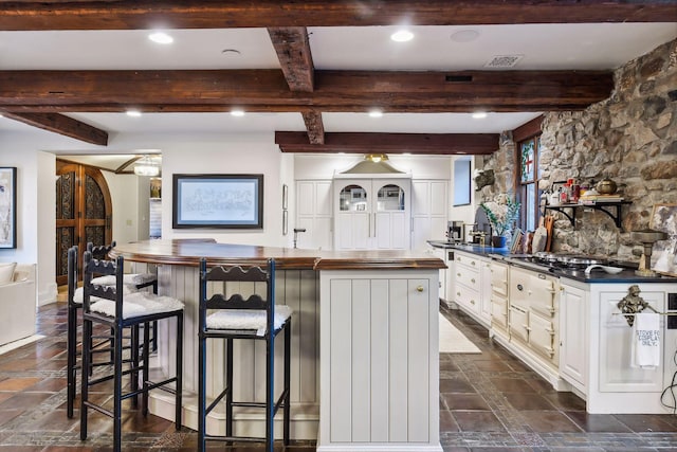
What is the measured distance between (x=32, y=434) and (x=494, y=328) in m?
3.85

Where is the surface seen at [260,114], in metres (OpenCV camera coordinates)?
(-0.90, -1.29, 4.60)

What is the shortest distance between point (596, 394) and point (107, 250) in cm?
346

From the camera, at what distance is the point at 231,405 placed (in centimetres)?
218

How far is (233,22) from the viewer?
204 centimetres

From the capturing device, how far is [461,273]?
516 centimetres

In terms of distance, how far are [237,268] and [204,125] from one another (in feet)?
12.3

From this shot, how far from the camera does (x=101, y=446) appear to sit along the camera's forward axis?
87.4 inches

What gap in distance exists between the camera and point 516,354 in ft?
11.9

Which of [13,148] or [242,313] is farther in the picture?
[13,148]

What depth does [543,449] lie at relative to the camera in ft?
7.20

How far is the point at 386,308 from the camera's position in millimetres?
2074

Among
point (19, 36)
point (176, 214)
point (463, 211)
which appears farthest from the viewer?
point (463, 211)

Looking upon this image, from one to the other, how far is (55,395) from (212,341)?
4.87 feet

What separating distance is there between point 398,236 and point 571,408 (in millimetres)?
4619

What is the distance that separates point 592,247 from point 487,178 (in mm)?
2436

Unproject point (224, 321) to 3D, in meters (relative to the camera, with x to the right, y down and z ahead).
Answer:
(-0.55, 0.46, 1.92)

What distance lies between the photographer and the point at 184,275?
2.41 meters

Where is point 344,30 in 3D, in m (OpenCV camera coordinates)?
(0.04, -1.26, 2.55)

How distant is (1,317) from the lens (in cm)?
385

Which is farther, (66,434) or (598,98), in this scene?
(598,98)

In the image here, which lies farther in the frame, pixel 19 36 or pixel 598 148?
pixel 598 148

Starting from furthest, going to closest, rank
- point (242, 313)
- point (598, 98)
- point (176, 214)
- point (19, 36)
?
point (176, 214) → point (598, 98) → point (19, 36) → point (242, 313)
